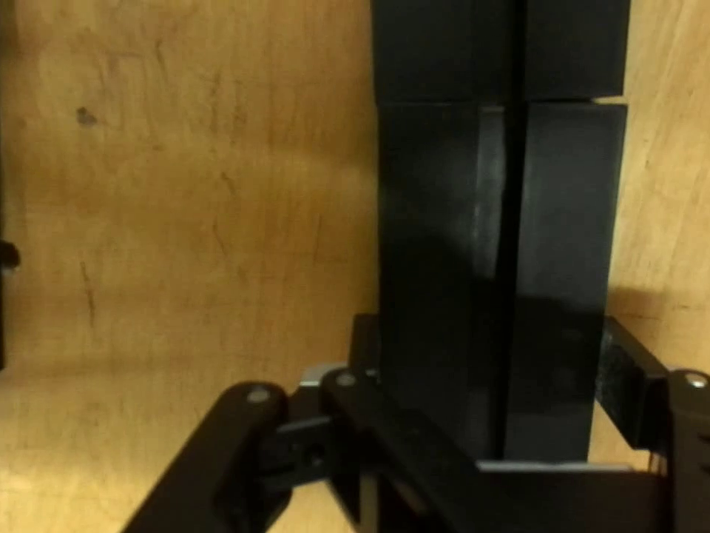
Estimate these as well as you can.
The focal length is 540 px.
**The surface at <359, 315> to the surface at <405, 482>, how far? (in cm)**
7.3cm

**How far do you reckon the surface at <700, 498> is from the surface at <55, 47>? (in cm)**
17.6cm

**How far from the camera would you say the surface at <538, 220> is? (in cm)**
13.9cm

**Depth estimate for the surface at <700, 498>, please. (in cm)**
7.6cm

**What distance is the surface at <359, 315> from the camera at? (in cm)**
15.4cm

